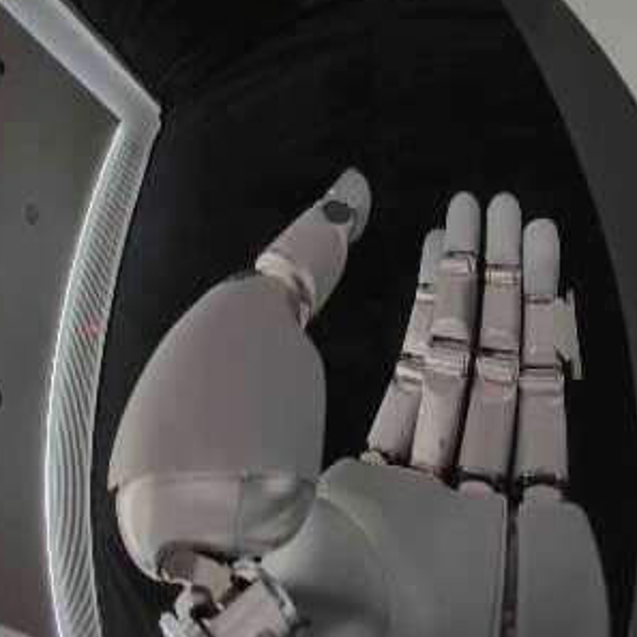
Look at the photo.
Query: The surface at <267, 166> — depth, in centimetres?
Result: ~91.6 cm
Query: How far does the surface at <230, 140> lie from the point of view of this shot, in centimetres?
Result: ~103.4 cm
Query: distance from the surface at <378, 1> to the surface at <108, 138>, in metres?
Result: ~1.342 m
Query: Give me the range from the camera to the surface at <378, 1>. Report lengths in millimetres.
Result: ~801 mm
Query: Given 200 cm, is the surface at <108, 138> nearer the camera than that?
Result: yes
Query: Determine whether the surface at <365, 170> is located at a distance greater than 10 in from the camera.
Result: yes
